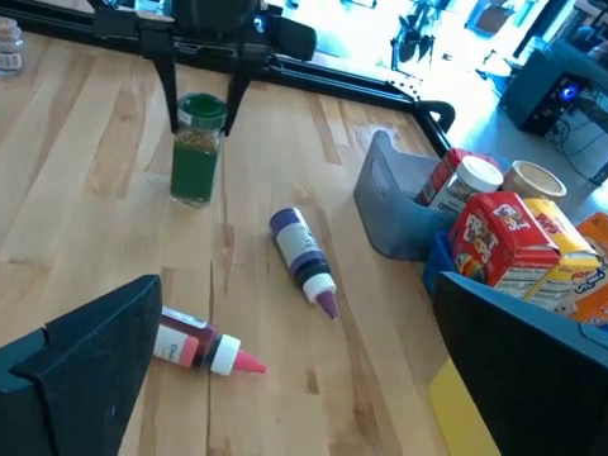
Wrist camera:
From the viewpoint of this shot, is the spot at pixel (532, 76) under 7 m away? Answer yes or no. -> Yes.
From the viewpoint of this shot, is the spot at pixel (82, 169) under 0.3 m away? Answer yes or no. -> No.
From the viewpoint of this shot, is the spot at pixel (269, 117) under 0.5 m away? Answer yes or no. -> No.
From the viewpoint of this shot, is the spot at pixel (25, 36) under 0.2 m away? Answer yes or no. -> No.
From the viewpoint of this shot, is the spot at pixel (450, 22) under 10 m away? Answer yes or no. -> Yes.
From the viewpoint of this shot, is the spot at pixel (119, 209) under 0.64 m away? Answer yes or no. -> Yes.
